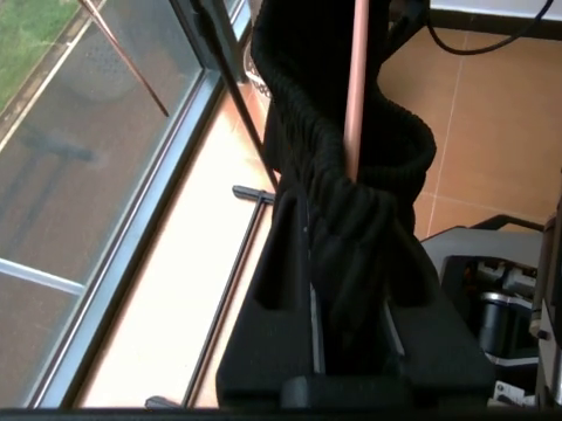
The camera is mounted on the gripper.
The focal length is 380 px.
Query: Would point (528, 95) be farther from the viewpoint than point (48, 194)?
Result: yes
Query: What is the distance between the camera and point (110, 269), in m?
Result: 1.38 m
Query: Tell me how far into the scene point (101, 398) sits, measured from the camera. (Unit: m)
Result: 1.25 m
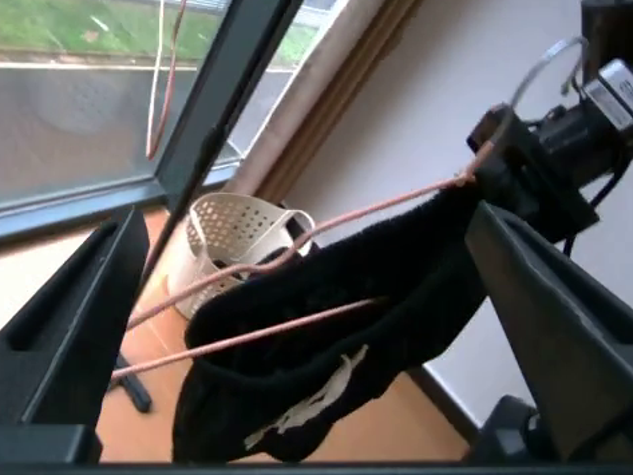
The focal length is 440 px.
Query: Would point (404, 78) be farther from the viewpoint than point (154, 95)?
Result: yes
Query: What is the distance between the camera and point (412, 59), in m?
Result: 1.51 m
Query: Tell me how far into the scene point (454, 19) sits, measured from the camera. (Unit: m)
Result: 1.41 m
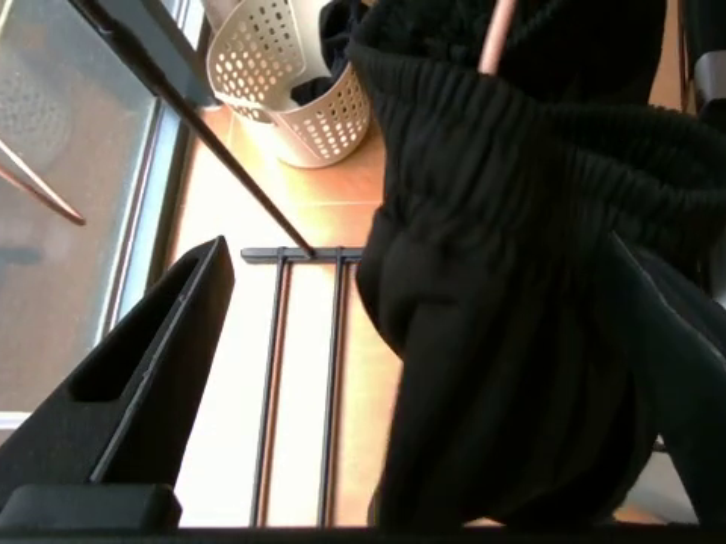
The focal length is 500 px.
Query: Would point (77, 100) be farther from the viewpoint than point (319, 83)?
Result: no
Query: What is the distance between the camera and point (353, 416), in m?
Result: 1.20 m
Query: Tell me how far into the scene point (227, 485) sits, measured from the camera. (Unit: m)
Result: 1.20 m
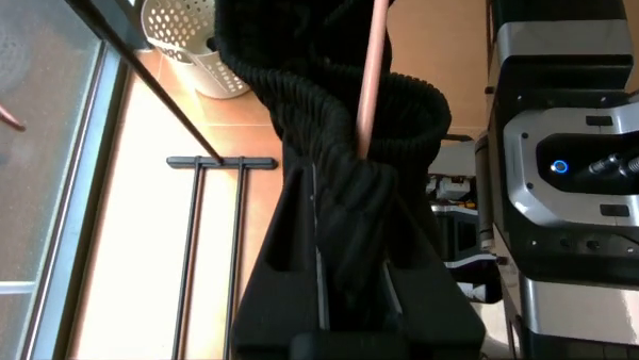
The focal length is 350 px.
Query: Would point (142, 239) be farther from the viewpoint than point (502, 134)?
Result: yes
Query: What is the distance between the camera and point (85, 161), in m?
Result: 1.25 m
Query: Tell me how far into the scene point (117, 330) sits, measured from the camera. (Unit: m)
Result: 1.11 m
